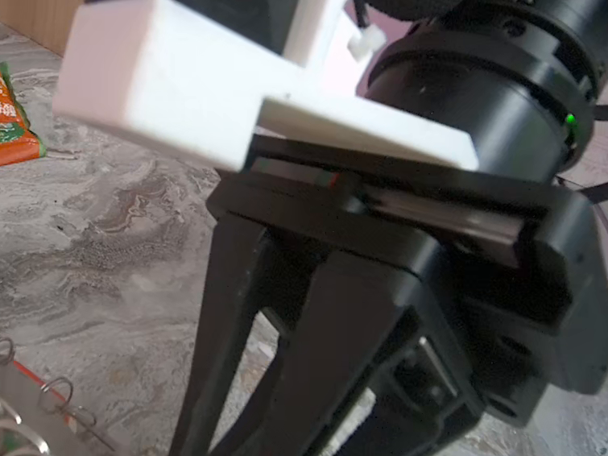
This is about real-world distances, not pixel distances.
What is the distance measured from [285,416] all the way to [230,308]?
3.1 centimetres

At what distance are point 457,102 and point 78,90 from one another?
10.7 centimetres

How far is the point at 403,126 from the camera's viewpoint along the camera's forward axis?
12.3cm

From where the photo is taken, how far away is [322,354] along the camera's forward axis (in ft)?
0.426

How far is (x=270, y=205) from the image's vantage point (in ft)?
0.509

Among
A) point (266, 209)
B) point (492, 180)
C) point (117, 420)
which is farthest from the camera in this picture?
point (117, 420)

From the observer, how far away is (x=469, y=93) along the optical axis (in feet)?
0.528

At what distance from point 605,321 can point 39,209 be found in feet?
0.914

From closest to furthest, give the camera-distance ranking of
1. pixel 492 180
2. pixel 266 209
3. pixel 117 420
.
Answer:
pixel 492 180
pixel 266 209
pixel 117 420

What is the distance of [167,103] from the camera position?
0.080 meters

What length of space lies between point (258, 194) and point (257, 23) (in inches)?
2.84

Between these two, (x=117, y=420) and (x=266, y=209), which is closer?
(x=266, y=209)

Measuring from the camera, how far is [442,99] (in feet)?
0.526

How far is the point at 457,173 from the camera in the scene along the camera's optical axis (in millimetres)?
135

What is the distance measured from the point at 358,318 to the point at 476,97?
68mm

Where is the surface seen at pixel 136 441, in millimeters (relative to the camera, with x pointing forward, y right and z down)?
(219, -70, 83)

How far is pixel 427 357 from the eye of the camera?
139 mm

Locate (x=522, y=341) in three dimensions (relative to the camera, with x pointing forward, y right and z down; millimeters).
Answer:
(146, 47, 24)

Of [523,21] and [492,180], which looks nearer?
[492,180]

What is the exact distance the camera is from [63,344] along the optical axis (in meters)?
0.238

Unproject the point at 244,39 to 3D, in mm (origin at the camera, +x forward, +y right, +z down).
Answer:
(89, -10, -29)

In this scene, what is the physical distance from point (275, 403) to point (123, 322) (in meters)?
0.158
